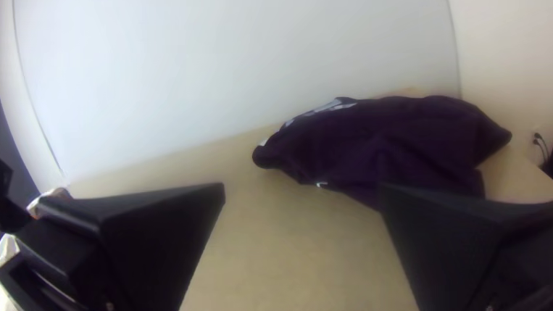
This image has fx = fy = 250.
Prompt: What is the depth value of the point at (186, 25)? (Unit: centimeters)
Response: Looks like 61.0 cm.

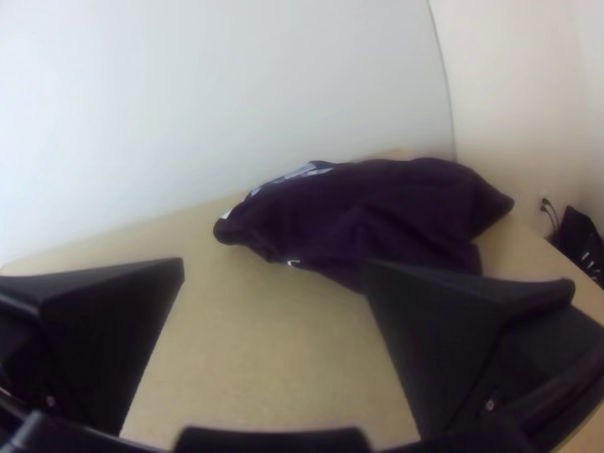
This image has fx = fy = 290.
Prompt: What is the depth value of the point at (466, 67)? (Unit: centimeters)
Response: Looks like 59.4 cm.

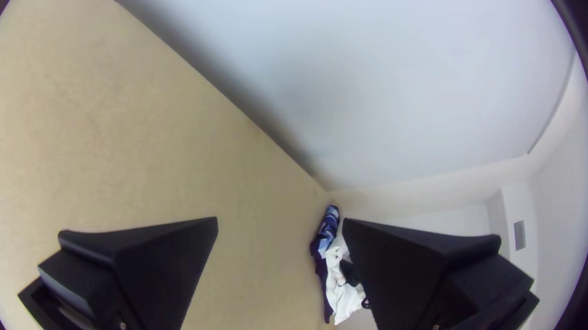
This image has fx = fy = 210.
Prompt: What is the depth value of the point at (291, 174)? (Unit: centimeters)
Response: Looks like 49.9 cm.

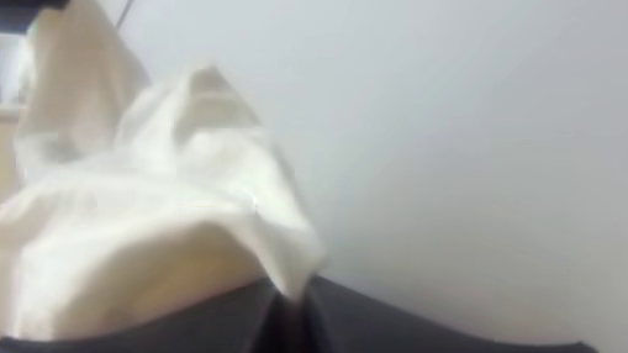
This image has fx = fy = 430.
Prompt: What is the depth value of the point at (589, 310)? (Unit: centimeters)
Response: Looks like 47.8 cm.

